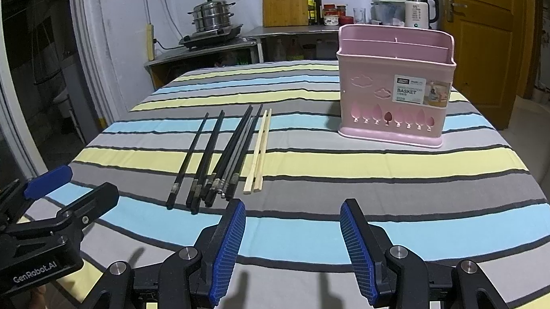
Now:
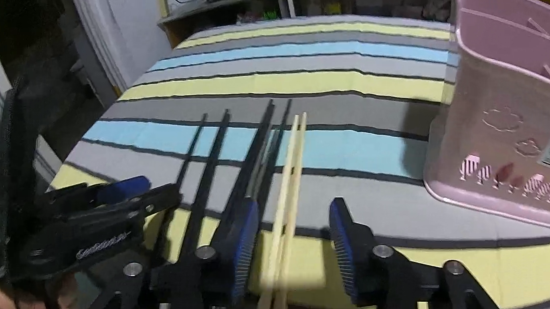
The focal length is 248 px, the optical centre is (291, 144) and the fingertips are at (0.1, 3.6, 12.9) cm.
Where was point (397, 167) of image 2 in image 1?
[322, 126]
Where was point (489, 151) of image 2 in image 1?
[362, 101]
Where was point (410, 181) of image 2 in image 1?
[329, 130]
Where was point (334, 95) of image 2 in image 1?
[289, 100]
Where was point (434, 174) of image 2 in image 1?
[342, 124]
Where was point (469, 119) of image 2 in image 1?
[345, 87]
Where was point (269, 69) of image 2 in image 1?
[247, 91]
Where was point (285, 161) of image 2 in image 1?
[259, 127]
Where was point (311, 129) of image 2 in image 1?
[274, 115]
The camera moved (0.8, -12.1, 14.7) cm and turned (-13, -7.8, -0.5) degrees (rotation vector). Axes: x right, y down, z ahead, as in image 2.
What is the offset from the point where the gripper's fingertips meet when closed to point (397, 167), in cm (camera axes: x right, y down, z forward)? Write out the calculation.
Same point in image 1: (322, 126)
Lens distortion: small
Without the rotation = (322, 126) rotated by (13, 7.8, 0.5) degrees = (360, 66)
Shift in y = 66 - 167 = -101 px
Pixels from centre = 66 - 144 = -78 px
Depth = (focal length * move down - pixels from centre * move ahead) / shift = (248 * (-12.1) - (-78) * 14.7) / (-101) = (-3000.8 - (-1146.6)) / (-101) = -1854.2 / (-101) = 18.4 cm
Right of the camera: about 8.4 cm
Down from the camera: about 1.9 cm
Offset = (right, down, depth) - fingertips = (8.4, 1.9, 18.4) - (0.1, 3.6, 12.9) = (8.3, -1.7, 5.5) cm
Would the fingertips close on that exact spot? no
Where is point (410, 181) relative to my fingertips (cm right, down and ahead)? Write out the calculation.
Same point in image 1: (329, 130)
Lens distortion: noticeable, but triangulation still works here
Without the rotation = (329, 130) rotated by (13, 7.8, 0.5) degrees = (367, 71)
Shift in y = 71 - 181 = -110 px
Pixels from centre = 71 - 144 = -73 px
Depth = (focal length * move down - pixels from centre * move ahead) / shift = (248 * (-12.1) - (-73) * 14.7) / (-110) = (-3000.8 - (-1073.1)) / (-110) = -1927.7 / (-110) = 17.5 cm
Right of the camera: about 9.3 cm
Down from the camera: about 2.9 cm
Offset = (right, down, depth) - fingertips = (9.3, 2.9, 17.5) - (0.1, 3.6, 12.9) = (9.2, -0.7, 4.6) cm
Would the fingertips close on that exact spot? no
